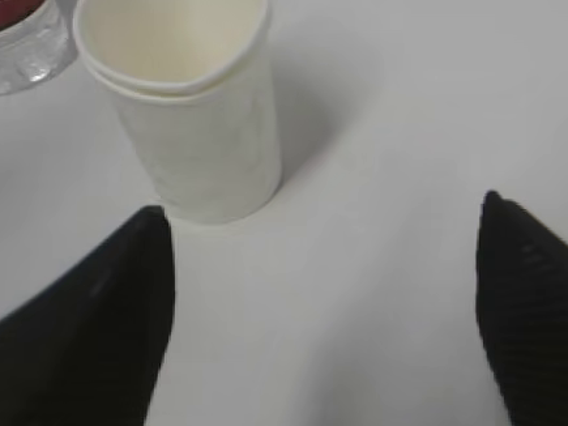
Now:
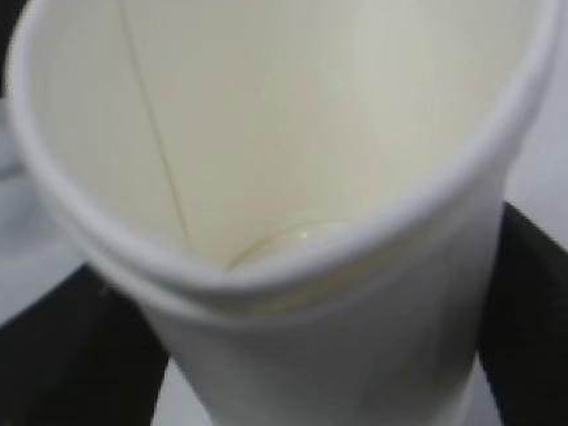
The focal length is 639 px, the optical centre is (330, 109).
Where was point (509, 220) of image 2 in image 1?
on the gripper
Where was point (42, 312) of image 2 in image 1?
on the gripper
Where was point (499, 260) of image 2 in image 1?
on the gripper
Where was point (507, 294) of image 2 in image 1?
on the gripper
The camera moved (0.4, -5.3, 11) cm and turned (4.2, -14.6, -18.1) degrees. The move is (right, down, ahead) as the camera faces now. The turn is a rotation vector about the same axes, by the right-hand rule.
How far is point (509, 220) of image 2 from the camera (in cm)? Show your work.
In image 1: it moves with the camera, so can't triangulate
Estimated depth: about 10.9 cm
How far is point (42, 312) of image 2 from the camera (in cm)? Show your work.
In image 1: it moves with the camera, so can't triangulate
Estimated depth: about 8.2 cm
